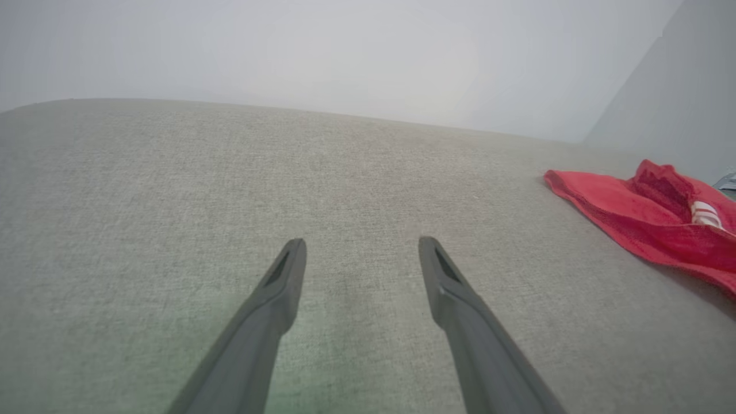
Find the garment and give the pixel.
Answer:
(632, 213)

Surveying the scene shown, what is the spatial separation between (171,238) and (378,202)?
4.81 inches

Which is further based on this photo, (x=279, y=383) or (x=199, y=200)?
(x=199, y=200)

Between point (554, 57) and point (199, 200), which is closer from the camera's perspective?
point (199, 200)

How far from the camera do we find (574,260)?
0.616 feet

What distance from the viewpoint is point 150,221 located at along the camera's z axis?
0.514 ft

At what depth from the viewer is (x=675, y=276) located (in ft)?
0.631

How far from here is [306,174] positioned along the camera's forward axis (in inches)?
7.92

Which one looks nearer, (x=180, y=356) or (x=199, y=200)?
(x=180, y=356)

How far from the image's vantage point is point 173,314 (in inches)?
4.87

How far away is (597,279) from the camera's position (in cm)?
17.7

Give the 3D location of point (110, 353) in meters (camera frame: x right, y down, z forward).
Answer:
(-0.104, 0.063, 0.109)

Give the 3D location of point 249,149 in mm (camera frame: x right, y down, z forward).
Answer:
(-89, -37, 214)

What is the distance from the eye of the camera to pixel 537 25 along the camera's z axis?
0.449 m

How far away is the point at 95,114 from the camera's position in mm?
229

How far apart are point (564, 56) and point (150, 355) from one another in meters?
0.681

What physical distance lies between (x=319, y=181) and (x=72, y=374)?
149 mm

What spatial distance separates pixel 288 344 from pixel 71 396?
3.19 inches
